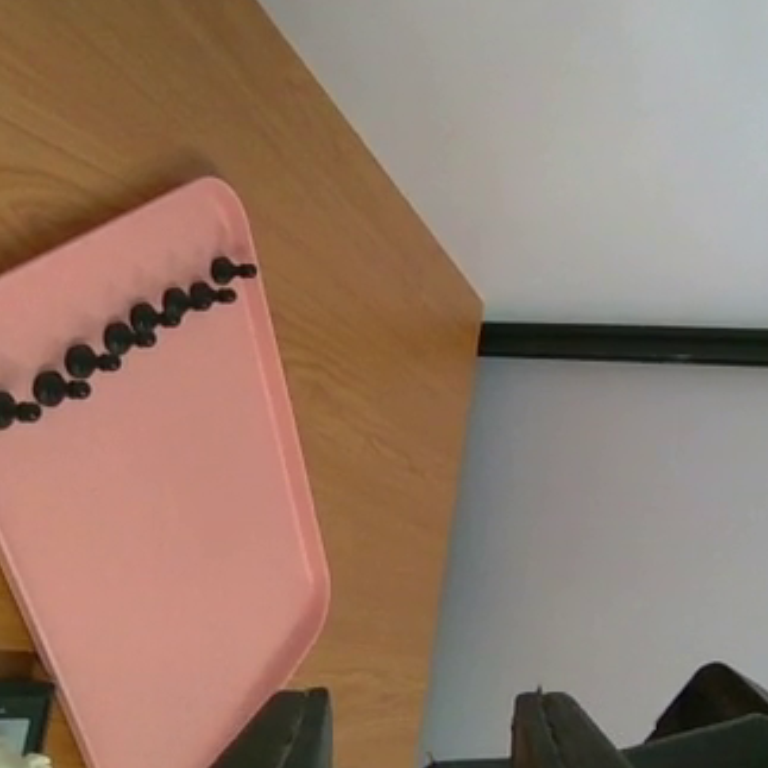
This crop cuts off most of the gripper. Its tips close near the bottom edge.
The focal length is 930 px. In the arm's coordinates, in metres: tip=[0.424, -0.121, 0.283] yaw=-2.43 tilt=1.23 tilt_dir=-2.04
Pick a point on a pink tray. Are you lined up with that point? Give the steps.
Pink tray: at (150, 524)
Spot straight below the gripper: left of the picture
Gap right in the picture ≈ 0.299 m
Gap up in the picture ≈ -0.047 m
Picture right, in the arm's axes = (cos(yaw), sin(yaw)) = (cos(-2.43), sin(-2.43)) = (-0.757, -0.653)
Picture up, in the arm's axes = (-sin(yaw), cos(yaw)) = (0.653, -0.757)
Move = gap right × picture right + gap up × picture up = 0.299 × (-0.757, -0.653) + (-0.047) × (0.653, -0.757) = (-0.257, -0.160) m
Goal = tip + move = (0.424, -0.121) + (-0.257, -0.160) = (0.167, -0.281) m
Length of the move = √((-0.257)² + (-0.160)²) = 0.303 m
Lined up (within 0.02 m)? 0.303 ≥ 0.02, so no
